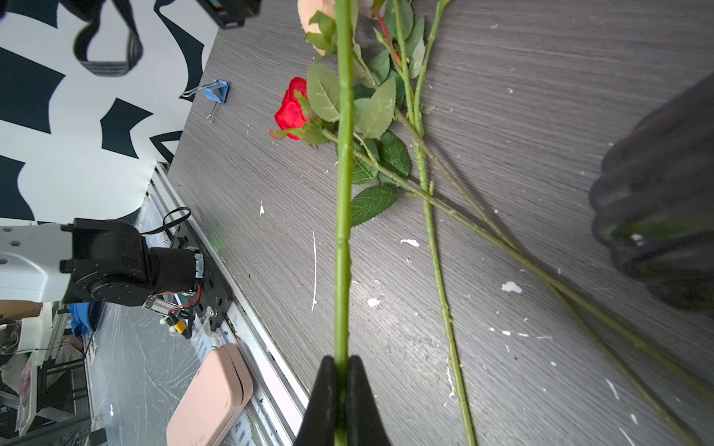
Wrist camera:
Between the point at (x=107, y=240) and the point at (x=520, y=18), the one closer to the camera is the point at (x=520, y=18).
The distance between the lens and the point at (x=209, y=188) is 0.418 meters.
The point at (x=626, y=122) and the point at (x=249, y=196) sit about 0.362 meters from each other.
